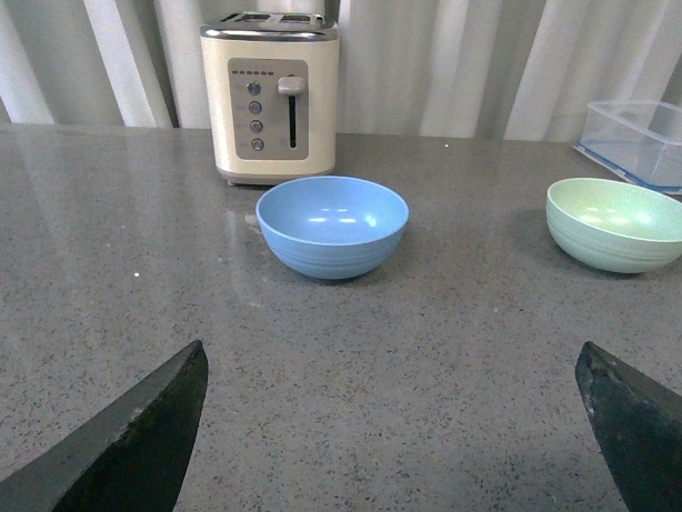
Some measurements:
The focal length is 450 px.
**Question:** From the camera's viewpoint, is the surface at (593, 395) closer in than the surface at (172, 59)?
Options: No | Yes
**Answer:** Yes

**Question:** Of the two, the surface at (538, 492) and the surface at (158, 184), which is closest to the camera?
Options: the surface at (538, 492) | the surface at (158, 184)
**Answer:** the surface at (538, 492)

**Question:** Is the separation between the surface at (331, 268) and the camera under 0.6 metres?
Options: No | Yes
**Answer:** Yes

